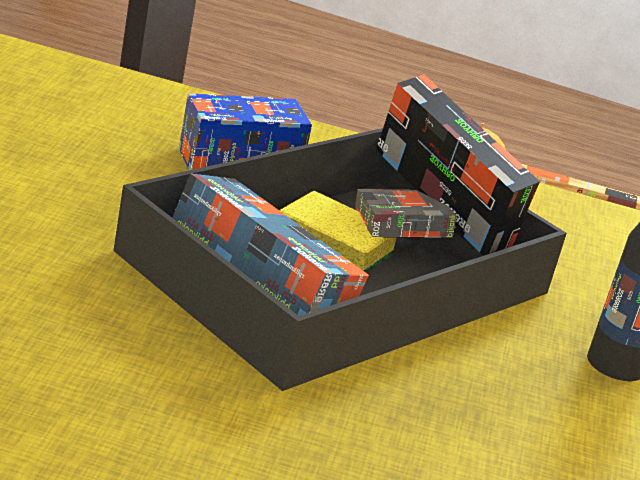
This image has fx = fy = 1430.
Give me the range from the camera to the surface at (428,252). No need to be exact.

1.5 m.

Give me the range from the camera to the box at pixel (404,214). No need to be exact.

1.5 m.

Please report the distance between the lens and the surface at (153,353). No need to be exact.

1.3 m.

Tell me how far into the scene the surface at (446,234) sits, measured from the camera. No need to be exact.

1.5 m.

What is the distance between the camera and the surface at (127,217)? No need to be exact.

1.4 m.

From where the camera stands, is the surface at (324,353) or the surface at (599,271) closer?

The surface at (324,353).

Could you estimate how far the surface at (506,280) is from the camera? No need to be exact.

1.5 m.

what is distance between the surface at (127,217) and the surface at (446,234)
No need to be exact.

0.3 m.

